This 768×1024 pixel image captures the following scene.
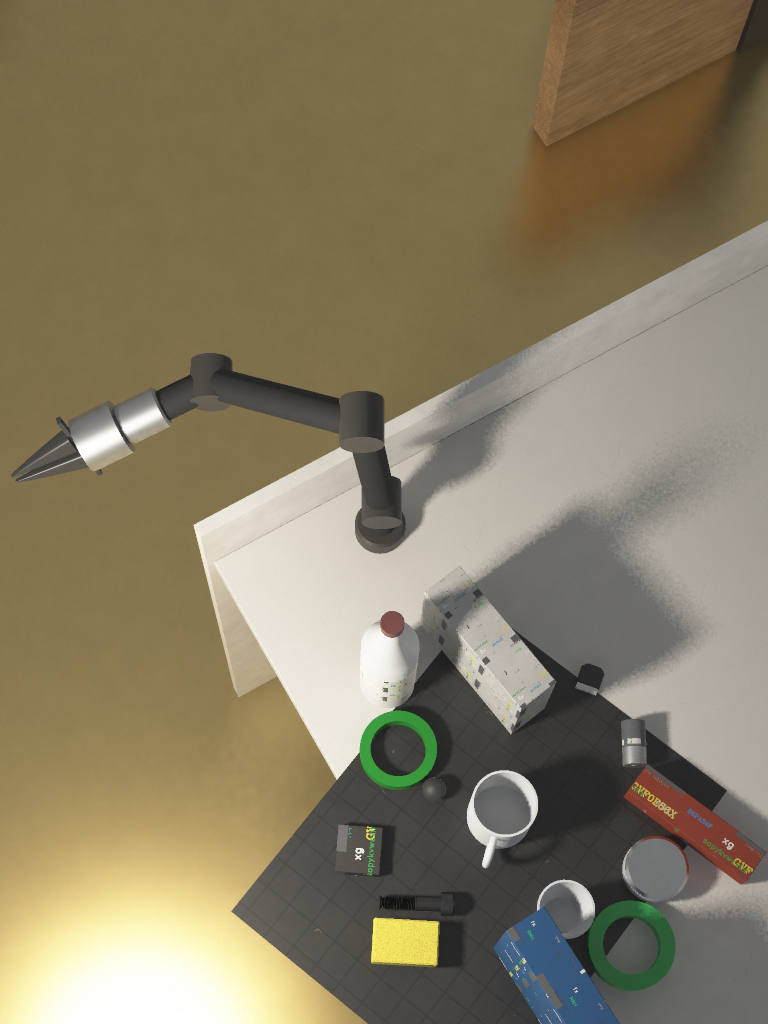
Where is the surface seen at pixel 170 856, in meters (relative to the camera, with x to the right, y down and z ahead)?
(-0.380, 0.613, 3.238)

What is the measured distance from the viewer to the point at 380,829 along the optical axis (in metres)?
2.432

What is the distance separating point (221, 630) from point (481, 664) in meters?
0.671

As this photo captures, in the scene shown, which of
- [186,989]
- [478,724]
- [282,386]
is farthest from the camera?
[186,989]

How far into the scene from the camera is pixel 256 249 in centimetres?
363.6

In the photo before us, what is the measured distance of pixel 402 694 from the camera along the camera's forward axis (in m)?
2.455

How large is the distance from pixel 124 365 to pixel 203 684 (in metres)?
0.660

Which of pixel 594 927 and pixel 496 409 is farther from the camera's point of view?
pixel 496 409

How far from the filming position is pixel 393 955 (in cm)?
236.2

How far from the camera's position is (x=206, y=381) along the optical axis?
2339 mm

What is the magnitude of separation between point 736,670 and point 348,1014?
1.054m

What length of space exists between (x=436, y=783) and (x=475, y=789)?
0.084m

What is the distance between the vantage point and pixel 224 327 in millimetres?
3579

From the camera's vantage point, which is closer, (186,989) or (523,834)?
(523,834)

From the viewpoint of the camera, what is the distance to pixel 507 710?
242.5 centimetres

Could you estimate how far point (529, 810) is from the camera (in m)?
2.450

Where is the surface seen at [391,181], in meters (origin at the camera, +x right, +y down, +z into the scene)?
(0.015, -0.670, 3.692)
